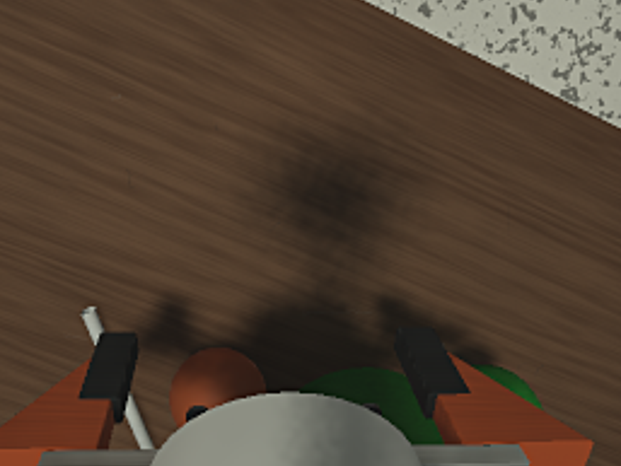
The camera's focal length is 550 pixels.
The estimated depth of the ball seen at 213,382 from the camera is 201 millimeters.
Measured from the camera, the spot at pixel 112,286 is 215 millimeters away.
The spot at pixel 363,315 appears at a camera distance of 237 millimeters.
